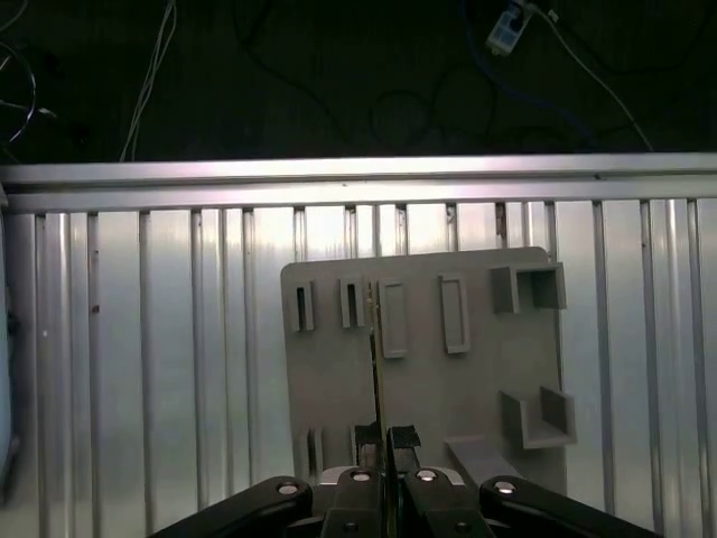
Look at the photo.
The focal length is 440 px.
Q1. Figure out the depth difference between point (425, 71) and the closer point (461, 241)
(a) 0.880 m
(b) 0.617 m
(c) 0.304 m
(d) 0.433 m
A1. (a) 0.880 m

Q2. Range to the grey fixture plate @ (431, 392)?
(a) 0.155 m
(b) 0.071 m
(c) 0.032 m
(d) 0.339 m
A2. (d) 0.339 m

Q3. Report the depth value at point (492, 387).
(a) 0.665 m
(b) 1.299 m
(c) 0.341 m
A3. (c) 0.341 m

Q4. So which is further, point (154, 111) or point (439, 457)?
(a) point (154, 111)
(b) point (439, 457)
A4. (a) point (154, 111)

